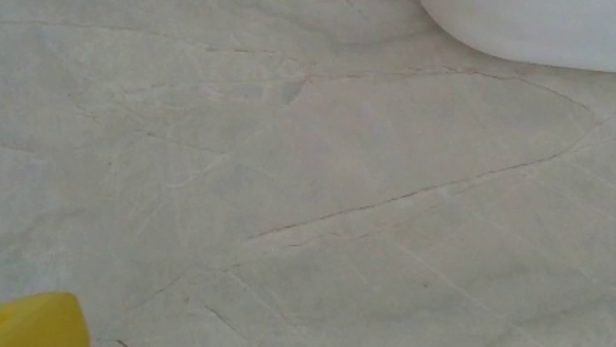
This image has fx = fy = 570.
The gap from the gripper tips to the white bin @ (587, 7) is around 114 mm.
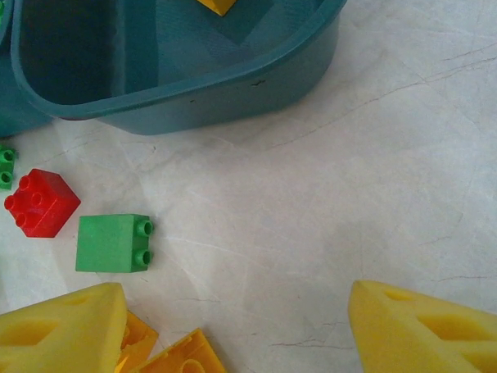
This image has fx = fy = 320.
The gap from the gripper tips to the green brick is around 107 mm.
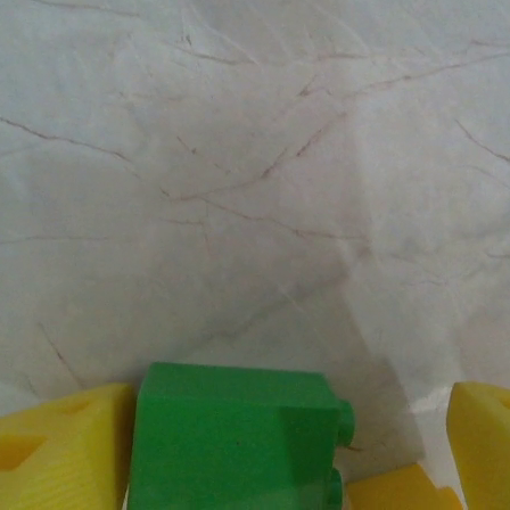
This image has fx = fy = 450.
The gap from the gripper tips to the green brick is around 15 mm.
